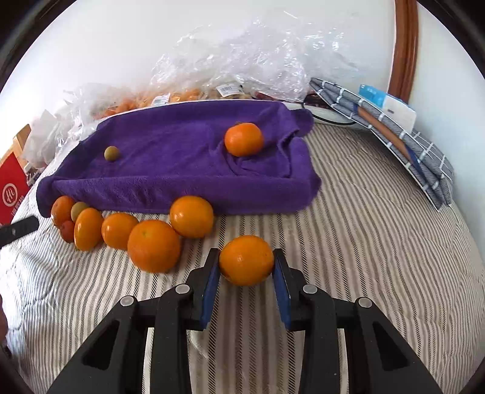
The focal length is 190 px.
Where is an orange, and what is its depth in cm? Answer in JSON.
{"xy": [246, 260], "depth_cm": 9.7}
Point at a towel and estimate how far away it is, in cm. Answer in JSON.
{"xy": [174, 153], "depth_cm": 21.9}
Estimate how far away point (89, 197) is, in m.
0.150
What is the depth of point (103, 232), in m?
0.118
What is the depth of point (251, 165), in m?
0.192
